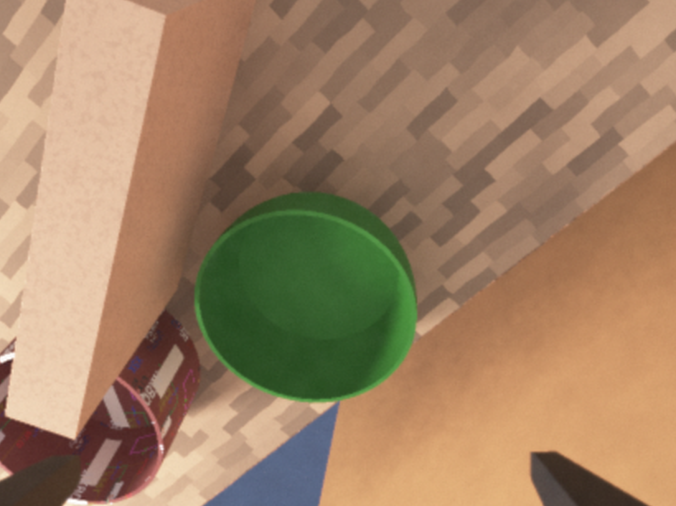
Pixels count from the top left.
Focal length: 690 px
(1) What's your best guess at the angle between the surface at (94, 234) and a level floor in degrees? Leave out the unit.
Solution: 0
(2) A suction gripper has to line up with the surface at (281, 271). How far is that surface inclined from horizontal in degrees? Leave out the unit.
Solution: 0
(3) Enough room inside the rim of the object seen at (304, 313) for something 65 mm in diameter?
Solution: yes
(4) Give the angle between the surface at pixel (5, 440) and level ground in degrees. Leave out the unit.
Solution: 90
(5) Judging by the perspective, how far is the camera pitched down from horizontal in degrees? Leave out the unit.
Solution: 62
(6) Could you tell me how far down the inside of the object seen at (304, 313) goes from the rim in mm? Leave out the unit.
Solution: 51
